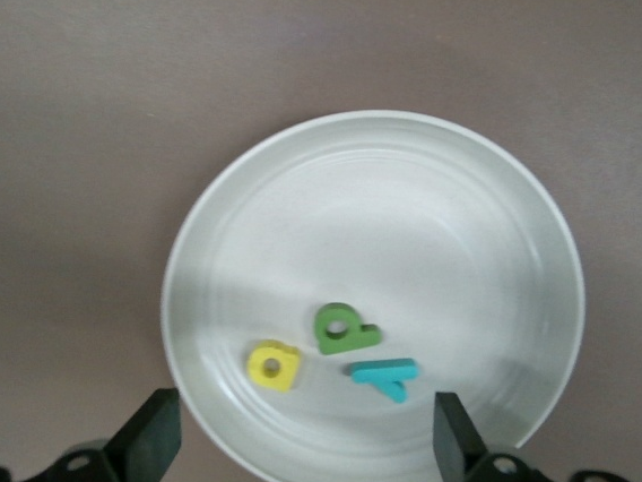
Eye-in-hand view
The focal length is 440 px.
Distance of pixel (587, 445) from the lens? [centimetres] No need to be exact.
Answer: 24 centimetres
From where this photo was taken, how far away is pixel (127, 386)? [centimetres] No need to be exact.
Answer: 24 centimetres
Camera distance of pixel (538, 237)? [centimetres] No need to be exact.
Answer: 20 centimetres
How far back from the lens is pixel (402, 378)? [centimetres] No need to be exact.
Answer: 23 centimetres
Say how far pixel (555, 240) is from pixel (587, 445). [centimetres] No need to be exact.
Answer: 13 centimetres
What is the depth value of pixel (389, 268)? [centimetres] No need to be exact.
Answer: 22 centimetres
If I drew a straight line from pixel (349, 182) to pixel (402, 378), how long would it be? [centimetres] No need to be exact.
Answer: 11 centimetres
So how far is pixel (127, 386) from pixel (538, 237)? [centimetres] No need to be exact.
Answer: 23 centimetres
